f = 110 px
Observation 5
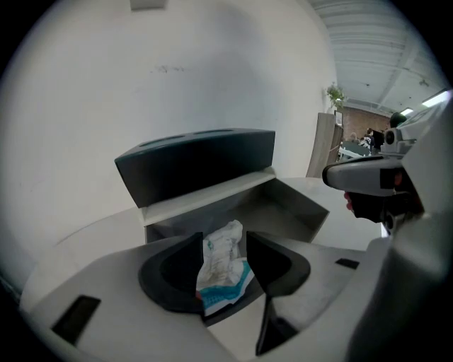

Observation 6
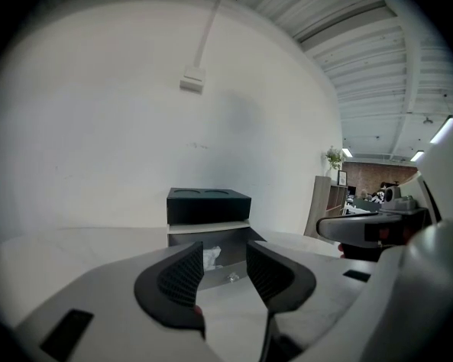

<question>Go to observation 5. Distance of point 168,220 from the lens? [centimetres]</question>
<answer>14.3 centimeters</answer>
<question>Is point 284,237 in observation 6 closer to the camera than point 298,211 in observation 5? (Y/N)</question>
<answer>N</answer>
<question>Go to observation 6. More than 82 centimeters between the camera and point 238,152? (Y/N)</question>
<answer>N</answer>
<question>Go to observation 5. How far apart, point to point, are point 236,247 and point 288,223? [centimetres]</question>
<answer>10.6 centimeters</answer>
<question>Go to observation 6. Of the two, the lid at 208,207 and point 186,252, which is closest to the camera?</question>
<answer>point 186,252</answer>
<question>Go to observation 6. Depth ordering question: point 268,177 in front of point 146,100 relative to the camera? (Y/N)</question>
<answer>N</answer>
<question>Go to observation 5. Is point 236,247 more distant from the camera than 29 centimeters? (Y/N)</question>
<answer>N</answer>
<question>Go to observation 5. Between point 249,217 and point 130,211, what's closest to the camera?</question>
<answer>point 249,217</answer>
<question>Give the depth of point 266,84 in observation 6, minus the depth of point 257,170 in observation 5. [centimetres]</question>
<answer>32.4 centimeters</answer>
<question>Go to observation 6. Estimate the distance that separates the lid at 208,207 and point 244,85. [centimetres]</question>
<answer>57.4 centimeters</answer>
